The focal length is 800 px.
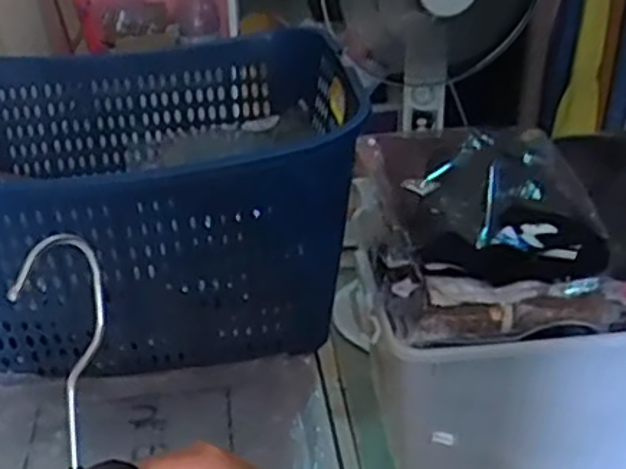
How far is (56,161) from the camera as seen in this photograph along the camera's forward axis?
114.9 centimetres

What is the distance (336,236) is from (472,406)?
338mm

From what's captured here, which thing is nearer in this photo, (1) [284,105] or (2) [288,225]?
(2) [288,225]

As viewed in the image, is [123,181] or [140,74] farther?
[140,74]

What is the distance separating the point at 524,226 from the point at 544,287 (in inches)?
3.29

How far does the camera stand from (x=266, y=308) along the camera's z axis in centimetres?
91.7

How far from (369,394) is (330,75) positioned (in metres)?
0.988

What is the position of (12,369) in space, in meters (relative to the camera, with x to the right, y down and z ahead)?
(-0.348, 0.156, 0.907)

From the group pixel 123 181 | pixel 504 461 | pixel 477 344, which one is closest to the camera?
pixel 123 181

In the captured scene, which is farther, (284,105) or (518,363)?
(284,105)

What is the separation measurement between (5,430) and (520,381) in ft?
2.020

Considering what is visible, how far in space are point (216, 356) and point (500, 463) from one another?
0.427 m

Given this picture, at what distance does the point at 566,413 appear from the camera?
3.486 feet

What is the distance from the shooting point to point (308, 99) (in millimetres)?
1129

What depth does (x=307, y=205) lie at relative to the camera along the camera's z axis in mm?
821

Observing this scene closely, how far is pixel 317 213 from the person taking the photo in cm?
83.0

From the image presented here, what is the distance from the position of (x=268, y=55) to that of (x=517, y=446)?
2.045 ft

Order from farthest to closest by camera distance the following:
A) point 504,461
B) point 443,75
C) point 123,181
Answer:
point 443,75, point 504,461, point 123,181

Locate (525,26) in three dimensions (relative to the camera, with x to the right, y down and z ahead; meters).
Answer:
(0.462, -0.453, 1.782)

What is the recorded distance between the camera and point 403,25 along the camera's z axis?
5.500 feet

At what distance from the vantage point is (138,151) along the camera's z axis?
3.790 ft

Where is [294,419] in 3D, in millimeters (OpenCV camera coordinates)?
(-20, 198, 864)

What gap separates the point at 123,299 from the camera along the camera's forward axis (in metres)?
0.876
